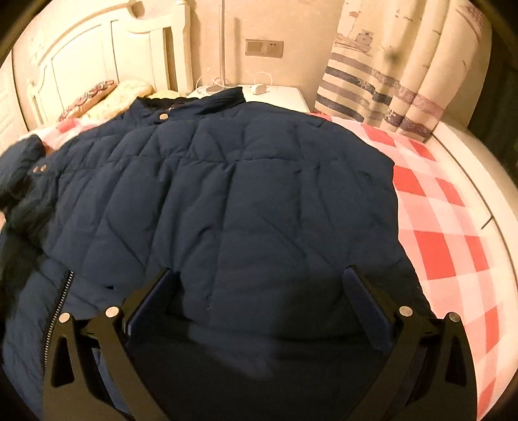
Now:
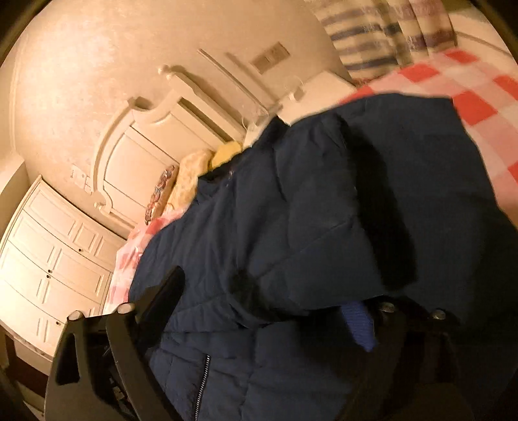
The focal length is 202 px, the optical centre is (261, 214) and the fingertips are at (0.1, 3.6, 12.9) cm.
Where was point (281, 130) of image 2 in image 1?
[235, 100]
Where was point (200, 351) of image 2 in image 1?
[63, 266]
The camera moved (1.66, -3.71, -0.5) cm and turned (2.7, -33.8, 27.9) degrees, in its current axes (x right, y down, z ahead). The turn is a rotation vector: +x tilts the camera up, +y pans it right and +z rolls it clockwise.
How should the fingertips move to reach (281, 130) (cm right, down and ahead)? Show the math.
Match in image 1: (235, 100)
Lens distortion: too large to triangulate
Depth ~ 24.4 cm
Right of the camera ~ 2.6 cm
Down from the camera ~ -10.8 cm
From the fingertips = (right, down, depth) - fingertips = (2.6, -10.8, 24.4) - (0.1, 3.6, 12.9) = (2.5, -14.4, 11.5) cm
Is that point where the fingertips would close? no
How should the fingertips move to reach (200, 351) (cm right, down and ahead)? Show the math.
Match in image 1: (63, 266)
Lens distortion: too large to triangulate
Depth ~ 15.1 cm
Right of the camera ~ -5.7 cm
Down from the camera ~ 12.9 cm
From the fingertips = (right, down, depth) - fingertips = (-5.7, 12.9, 15.1) - (0.1, 3.6, 12.9) = (-5.8, 9.3, 2.2) cm
Is that point where the fingertips would close? no
